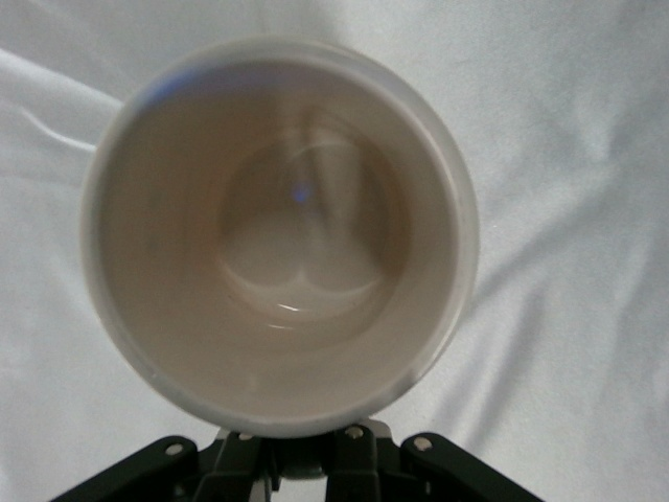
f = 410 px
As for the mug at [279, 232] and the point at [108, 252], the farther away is the mug at [279, 232].
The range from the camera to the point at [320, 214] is 18 cm.
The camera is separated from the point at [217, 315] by 14 cm.
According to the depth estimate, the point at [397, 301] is 19 cm from the camera.
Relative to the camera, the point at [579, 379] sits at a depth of 20 cm.
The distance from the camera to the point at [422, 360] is 18 cm.
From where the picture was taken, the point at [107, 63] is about 19 cm away.
